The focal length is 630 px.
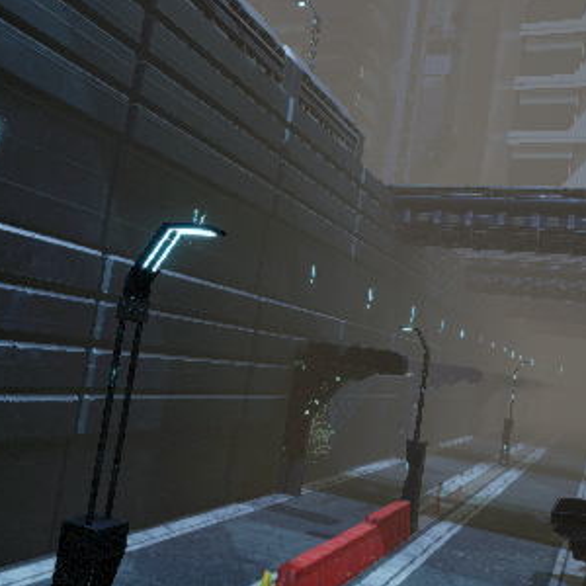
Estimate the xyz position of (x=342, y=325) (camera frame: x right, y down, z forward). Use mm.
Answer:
(1976, 1226, 23394)

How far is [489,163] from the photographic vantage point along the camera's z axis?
226 ft

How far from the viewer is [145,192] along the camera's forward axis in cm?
1390

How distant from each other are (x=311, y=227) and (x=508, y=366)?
4879 cm

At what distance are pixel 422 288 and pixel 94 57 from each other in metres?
22.8

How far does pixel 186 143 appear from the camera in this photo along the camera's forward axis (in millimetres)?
14627

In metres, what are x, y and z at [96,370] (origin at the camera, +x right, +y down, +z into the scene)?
(-3.83, 1.55, 12.80)

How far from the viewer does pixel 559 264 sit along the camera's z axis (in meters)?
37.1

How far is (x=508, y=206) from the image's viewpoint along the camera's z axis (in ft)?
80.4

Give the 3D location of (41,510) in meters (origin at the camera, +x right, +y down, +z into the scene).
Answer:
(-4.67, 4.12, 12.18)

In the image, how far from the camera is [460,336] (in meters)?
41.3

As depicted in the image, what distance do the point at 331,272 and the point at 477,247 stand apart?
26.9 feet

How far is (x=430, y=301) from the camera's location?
3421cm

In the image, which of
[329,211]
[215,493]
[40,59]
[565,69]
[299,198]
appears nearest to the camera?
[40,59]

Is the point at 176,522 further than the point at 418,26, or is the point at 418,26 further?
the point at 418,26

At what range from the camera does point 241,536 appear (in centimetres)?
1492

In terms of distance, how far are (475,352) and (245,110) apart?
114ft

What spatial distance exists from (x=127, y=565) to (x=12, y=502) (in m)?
2.46

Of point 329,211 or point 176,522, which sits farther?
point 329,211

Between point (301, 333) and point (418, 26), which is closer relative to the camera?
point (301, 333)

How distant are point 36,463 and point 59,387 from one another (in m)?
1.46

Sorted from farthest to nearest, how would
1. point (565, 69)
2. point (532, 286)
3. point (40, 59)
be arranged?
point (565, 69) → point (532, 286) → point (40, 59)

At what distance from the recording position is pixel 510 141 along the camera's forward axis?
214 ft
